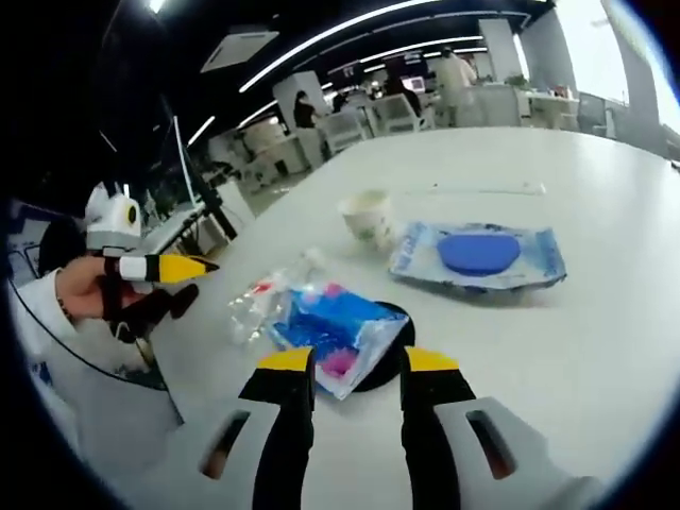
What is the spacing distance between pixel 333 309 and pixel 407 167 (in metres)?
0.47

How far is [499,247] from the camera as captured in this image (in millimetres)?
229

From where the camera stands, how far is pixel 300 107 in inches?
115.53

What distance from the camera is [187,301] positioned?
0.40m

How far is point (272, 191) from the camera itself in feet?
12.68

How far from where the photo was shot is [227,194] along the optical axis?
175.8 centimetres

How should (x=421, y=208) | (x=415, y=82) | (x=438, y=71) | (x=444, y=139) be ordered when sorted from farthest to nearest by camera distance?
1. (x=415, y=82)
2. (x=438, y=71)
3. (x=444, y=139)
4. (x=421, y=208)

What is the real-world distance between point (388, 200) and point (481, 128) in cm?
77.2

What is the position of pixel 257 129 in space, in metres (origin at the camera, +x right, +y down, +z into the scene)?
(-2.231, -2.841, 4.482)

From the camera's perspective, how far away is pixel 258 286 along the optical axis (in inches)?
10.69

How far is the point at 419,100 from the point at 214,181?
464.1cm

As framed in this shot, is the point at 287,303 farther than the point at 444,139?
No

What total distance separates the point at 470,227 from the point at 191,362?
1.583ft

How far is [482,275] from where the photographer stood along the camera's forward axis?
213 millimetres

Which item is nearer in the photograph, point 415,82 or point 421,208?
point 421,208

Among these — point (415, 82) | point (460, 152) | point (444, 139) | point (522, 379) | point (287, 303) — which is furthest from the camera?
point (415, 82)

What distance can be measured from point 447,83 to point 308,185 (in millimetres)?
2268

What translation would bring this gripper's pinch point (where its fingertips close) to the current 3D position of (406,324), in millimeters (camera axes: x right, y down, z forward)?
(46, 23, 91)

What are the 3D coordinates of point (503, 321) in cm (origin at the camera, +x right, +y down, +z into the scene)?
(15.2, 7.3, 17.9)

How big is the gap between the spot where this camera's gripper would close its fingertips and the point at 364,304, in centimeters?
11.4

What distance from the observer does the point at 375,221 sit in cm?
28.8

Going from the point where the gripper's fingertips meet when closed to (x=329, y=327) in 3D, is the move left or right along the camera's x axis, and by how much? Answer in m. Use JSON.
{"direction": "left", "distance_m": 0.030}

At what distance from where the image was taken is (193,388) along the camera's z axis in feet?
0.73

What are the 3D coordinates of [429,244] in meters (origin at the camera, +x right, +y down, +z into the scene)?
(0.106, -0.005, 0.291)

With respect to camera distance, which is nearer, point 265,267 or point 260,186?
point 265,267

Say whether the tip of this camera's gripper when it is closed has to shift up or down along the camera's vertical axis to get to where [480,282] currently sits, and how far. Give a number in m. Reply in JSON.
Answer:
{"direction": "up", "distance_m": 0.020}

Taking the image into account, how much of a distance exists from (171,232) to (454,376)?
586mm
